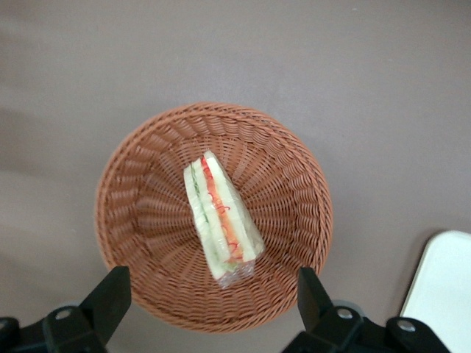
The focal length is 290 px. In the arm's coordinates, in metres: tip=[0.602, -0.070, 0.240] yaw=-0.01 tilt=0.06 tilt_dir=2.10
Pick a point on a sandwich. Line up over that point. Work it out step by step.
Sandwich: at (221, 220)
Spot straight below the gripper: (229, 215)
Offset right in the image ≈ -0.009 m
Offset up in the image ≈ -0.005 m
Image right, in the arm's axes = (cos(yaw), sin(yaw)) = (cos(-0.01), sin(-0.01)) = (1.000, -0.010)
Image up, in the arm's axes = (-sin(yaw), cos(yaw)) = (0.010, 1.000)
Move = offset right × image right + offset up × image up = -0.009 × (1.000, -0.010) + (-0.005) × (0.010, 1.000) = (-0.009, -0.005) m
New position = tip + move = (0.602, -0.070) + (-0.009, -0.005) = (0.593, -0.075) m
Distance to move = √((-0.009)² + (-0.005)²) = 0.010 m
Lined up already (within 0.02 m)? 0.010 < 0.02, so yes
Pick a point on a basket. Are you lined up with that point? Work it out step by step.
Basket: at (147, 132)
Spot straight below the gripper: (229, 215)
Offset right in the image ≈ -0.096 m
Offset up in the image ≈ 0.090 m
Image right, in the arm's axes = (cos(yaw), sin(yaw)) = (cos(-0.01), sin(-0.01)) = (1.000, -0.010)
Image up, in the arm's axes = (-sin(yaw), cos(yaw)) = (0.010, 1.000)
Move = offset right × image right + offset up × image up = -0.096 × (1.000, -0.010) + 0.090 × (0.010, 1.000) = (-0.095, 0.091) m
New position = tip + move = (0.602, -0.070) + (-0.095, 0.091) = (0.507, 0.021) m
Distance to move = √((-0.095)² + 0.091²) = 0.132 m
Lined up (within 0.02 m)? 0.132 ≥ 0.02, so no
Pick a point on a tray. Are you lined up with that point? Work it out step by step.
Tray: at (445, 293)
Spot straight below the gripper: (229, 215)
Offset right in the image ≈ 0.302 m
Offset up in the image ≈ -0.142 m
Image right, in the arm's axes = (cos(yaw), sin(yaw)) = (cos(-0.01), sin(-0.01)) = (1.000, -0.010)
Image up, in the arm's axes = (-sin(yaw), cos(yaw)) = (0.010, 1.000)
Move = offset right × image right + offset up × image up = 0.302 × (1.000, -0.010) + (-0.142) × (0.010, 1.000) = (0.301, -0.145) m
New position = tip + move = (0.602, -0.070) + (0.301, -0.145) = (0.903, -0.215) m
Distance to move = √(0.301² + (-0.145)²) = 0.334 m
Lined up (within 0.02 m)? 0.334 ≥ 0.02, so no
